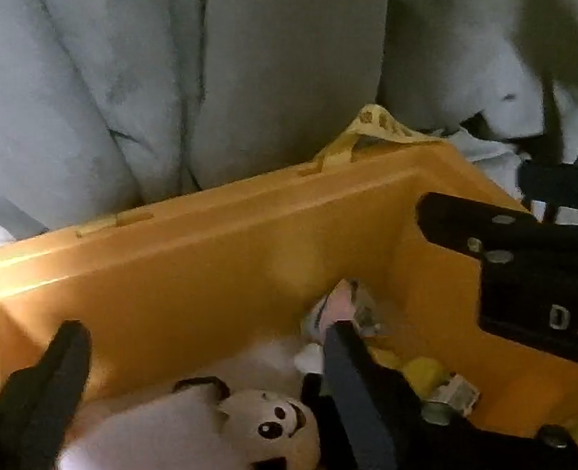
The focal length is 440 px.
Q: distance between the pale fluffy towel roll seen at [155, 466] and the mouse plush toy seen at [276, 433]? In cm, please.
6.2 centimeters.
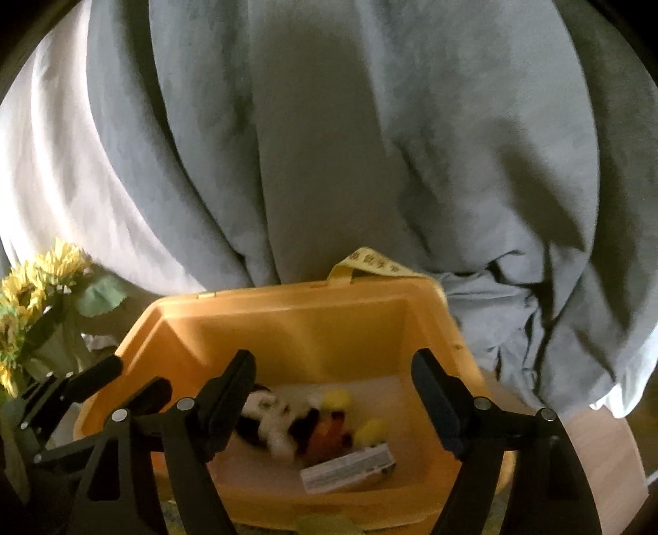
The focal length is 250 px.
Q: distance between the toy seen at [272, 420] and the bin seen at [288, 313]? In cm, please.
10.1 centimeters.
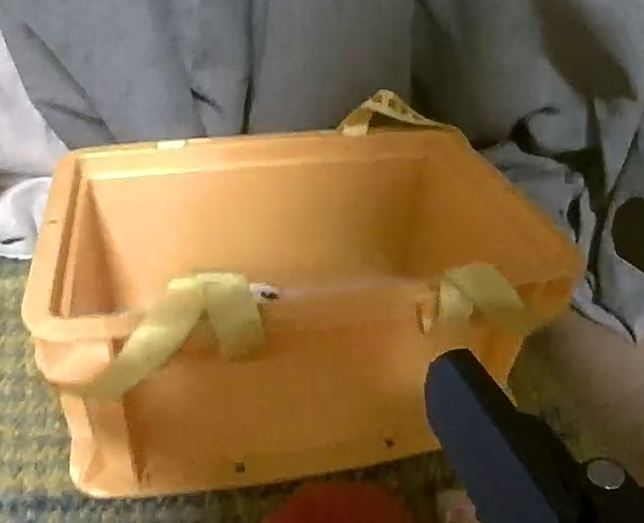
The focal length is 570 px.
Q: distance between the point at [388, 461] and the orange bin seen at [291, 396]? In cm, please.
9.8 centimeters.
